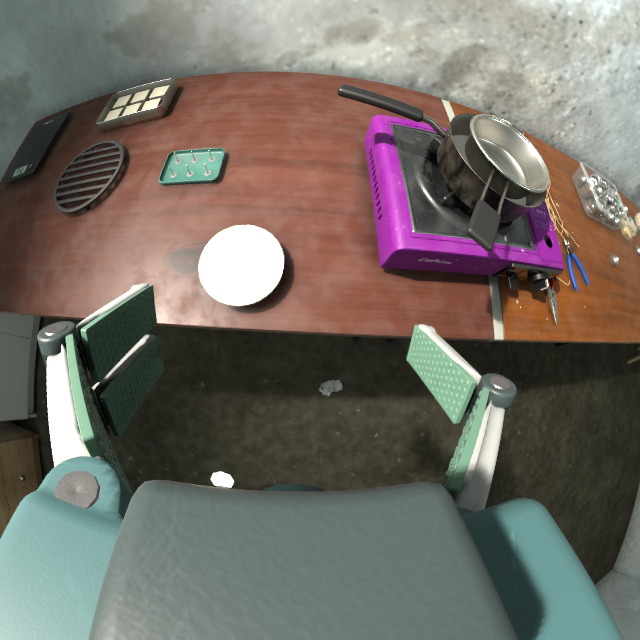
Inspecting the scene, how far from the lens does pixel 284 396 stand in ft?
3.545

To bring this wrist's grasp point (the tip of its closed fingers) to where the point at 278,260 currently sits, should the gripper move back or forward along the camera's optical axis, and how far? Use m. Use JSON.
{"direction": "forward", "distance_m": 0.197}

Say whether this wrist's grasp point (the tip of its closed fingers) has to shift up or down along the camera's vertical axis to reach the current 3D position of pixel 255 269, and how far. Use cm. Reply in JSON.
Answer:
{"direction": "up", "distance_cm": 7.7}

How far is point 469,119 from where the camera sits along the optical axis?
0.314 metres

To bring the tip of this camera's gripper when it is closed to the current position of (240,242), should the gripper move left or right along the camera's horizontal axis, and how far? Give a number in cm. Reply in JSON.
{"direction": "left", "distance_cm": 8.7}

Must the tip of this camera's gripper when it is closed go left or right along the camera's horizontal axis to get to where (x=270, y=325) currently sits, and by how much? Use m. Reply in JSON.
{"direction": "left", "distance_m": 0.044}

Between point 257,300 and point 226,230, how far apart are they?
0.370 feet

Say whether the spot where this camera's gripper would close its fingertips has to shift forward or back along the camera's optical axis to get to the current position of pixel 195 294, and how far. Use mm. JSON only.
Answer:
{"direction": "forward", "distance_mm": 200}

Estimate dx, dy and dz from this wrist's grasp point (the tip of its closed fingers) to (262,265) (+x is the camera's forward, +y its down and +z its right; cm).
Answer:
(19.5, -8.2, -5.4)

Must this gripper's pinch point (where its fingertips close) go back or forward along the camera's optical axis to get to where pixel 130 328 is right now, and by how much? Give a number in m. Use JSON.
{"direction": "back", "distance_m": 0.046}

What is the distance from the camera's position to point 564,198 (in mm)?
513

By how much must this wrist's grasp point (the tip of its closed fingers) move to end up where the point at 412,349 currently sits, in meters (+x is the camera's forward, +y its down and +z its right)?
(0.006, 0.009, 0.082)

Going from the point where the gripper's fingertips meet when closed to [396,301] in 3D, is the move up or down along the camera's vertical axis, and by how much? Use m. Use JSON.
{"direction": "up", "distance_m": 0.037}

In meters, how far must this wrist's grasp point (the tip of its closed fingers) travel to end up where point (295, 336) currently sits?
0.961

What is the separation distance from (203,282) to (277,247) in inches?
4.30

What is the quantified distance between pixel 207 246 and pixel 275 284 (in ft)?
0.366

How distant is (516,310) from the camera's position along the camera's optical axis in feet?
1.389

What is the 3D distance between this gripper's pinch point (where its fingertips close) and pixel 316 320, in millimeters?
211

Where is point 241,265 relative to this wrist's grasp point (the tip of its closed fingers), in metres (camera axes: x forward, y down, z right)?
(0.194, -0.083, -0.083)

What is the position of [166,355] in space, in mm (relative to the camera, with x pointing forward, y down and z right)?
(1060, 146, -629)
